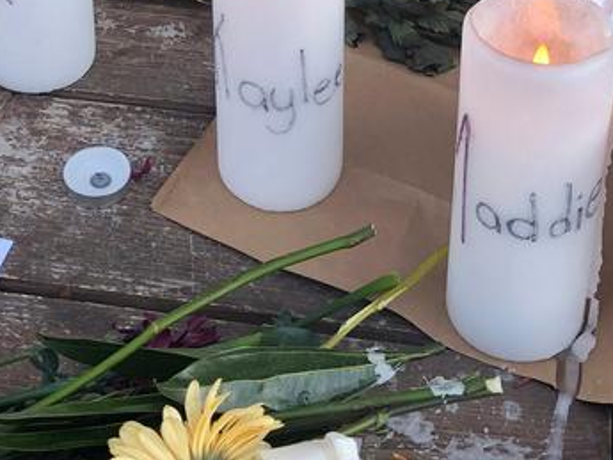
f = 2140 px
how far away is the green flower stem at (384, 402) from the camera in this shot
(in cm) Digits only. 100.5
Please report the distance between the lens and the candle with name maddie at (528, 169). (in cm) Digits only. 105.6
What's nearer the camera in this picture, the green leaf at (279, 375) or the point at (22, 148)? green leaf at (279, 375)
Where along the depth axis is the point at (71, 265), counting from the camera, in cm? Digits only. 118.4
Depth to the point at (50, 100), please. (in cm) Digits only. 131.3
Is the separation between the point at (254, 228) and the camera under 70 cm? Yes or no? no
